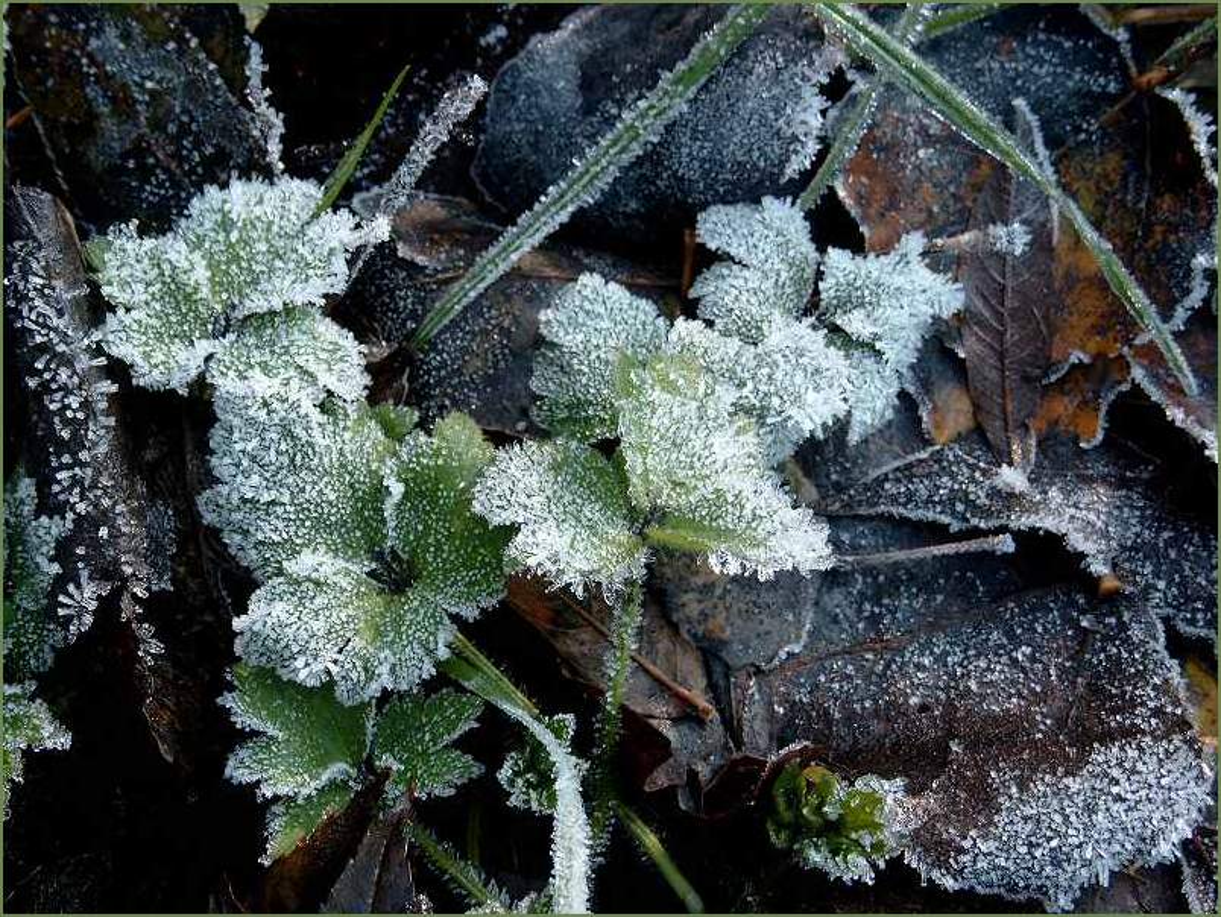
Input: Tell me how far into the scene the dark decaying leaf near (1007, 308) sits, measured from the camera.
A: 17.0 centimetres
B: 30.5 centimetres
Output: A: 17.0 centimetres
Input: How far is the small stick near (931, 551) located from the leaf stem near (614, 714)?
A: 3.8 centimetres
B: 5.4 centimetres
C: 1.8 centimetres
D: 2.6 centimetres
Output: A: 3.8 centimetres
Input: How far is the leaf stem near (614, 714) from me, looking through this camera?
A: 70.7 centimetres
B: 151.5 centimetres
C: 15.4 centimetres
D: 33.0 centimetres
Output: C: 15.4 centimetres
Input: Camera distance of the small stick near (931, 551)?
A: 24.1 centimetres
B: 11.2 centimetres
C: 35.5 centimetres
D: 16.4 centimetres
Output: D: 16.4 centimetres
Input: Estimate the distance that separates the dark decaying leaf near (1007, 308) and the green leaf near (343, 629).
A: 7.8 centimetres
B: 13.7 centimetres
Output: A: 7.8 centimetres
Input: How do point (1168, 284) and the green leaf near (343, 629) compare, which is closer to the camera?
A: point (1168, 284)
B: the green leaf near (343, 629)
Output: B: the green leaf near (343, 629)
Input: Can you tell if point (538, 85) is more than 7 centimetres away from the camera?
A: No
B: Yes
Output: B: Yes
